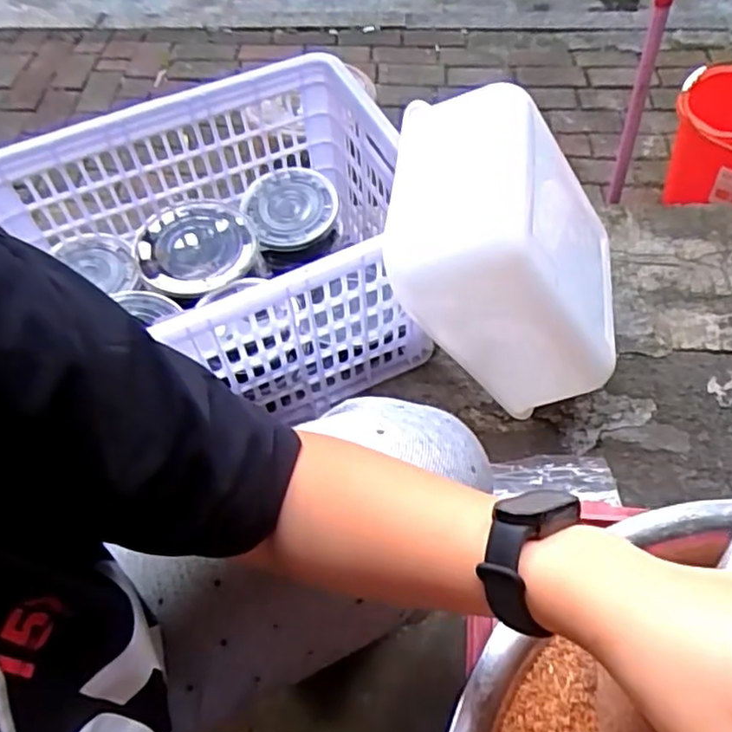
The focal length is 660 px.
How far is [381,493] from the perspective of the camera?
0.319m

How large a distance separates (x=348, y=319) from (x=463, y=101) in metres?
0.287

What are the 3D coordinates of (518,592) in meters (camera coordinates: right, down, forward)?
(0.060, 0.089, 0.261)

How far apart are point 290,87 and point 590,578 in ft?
2.735

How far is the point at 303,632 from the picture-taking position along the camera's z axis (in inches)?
16.73

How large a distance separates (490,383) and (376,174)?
1.036 feet

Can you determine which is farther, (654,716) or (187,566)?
(187,566)

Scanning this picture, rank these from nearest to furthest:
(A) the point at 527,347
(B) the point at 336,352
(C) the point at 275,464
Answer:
(C) the point at 275,464 < (A) the point at 527,347 < (B) the point at 336,352

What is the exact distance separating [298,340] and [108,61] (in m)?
1.842

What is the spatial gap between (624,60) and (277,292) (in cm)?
162.9

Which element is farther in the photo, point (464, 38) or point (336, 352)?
point (464, 38)

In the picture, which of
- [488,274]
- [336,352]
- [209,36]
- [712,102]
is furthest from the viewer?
[209,36]

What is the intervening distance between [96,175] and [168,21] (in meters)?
1.836

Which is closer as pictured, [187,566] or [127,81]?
[187,566]

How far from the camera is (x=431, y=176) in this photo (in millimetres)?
745

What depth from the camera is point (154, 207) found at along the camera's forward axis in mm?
951

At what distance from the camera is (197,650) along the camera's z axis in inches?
16.94

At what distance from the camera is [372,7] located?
227.7 centimetres

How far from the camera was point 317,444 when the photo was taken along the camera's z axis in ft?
1.189

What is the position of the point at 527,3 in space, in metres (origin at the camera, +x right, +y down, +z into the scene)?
(0.537, -1.206, 2.177)

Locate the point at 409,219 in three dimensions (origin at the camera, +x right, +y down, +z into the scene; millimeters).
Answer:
(47, -159, 716)

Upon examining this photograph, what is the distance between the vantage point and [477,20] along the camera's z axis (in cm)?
210.4

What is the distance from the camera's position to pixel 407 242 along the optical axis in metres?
0.698
